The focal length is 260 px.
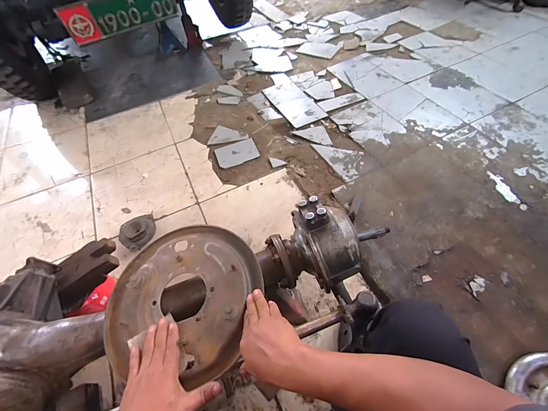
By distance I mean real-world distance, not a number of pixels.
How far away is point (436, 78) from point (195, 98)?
1280mm

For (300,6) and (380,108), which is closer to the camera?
(380,108)

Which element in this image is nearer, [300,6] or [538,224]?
[538,224]

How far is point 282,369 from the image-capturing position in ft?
1.06

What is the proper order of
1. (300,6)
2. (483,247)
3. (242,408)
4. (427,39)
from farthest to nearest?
1. (300,6)
2. (427,39)
3. (483,247)
4. (242,408)

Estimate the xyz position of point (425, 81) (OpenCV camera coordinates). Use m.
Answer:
(0.796, -0.651, 1.363)

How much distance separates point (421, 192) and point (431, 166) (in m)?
0.15

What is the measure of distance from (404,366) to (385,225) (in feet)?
2.20

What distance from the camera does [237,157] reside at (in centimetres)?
117.5

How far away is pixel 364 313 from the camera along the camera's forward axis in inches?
18.93

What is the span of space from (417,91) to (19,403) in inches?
68.12

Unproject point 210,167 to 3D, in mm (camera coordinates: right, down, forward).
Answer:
(-283, -169, 1157)

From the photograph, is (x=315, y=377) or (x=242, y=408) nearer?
(x=315, y=377)

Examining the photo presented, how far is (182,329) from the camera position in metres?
0.46

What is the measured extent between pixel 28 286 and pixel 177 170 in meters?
0.67

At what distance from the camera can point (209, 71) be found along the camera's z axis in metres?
1.53

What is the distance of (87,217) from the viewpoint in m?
1.04

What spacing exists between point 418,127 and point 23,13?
5.529 ft

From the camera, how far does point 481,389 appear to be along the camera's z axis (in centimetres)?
27.1

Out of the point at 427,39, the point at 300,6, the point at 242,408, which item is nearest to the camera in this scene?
the point at 242,408

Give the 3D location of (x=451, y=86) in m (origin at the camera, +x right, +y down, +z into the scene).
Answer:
(0.907, -0.605, 1.325)

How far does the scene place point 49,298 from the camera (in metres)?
0.62

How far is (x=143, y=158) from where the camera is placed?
3.953ft
